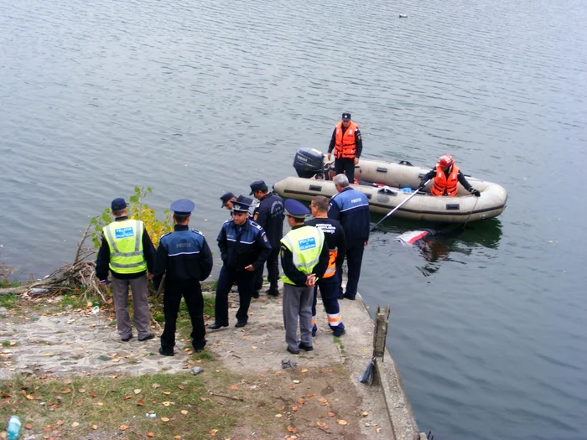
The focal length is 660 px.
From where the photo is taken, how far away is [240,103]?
22.8 m

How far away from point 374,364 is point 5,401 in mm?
3775

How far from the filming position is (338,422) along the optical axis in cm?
658

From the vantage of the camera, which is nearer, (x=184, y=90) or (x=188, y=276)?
(x=188, y=276)

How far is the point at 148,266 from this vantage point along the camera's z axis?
7770 mm

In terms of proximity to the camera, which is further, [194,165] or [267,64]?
[267,64]

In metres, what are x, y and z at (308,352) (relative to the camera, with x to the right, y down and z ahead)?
(0.18, 1.60, 7.95)

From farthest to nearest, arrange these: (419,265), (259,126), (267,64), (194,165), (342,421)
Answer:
(267,64)
(259,126)
(194,165)
(419,265)
(342,421)

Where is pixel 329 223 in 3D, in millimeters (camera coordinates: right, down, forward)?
(436, 40, 7855)

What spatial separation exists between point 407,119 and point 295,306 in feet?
53.3

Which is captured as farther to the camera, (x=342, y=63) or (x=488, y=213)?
(x=342, y=63)

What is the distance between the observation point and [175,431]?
6238 mm

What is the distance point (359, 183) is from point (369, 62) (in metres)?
14.5

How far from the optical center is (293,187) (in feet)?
52.0

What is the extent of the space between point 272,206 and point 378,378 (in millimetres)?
2967

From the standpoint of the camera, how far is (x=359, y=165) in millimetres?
16672

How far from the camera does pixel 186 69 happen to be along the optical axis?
25812mm

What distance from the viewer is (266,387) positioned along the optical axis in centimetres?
710

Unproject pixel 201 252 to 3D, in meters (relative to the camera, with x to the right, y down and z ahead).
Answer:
(-1.03, 0.37, 7.38)

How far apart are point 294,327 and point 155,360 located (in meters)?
1.65

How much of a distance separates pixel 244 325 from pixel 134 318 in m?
1.46

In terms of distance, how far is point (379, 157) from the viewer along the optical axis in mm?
19562

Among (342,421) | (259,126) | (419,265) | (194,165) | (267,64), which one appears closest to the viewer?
(342,421)
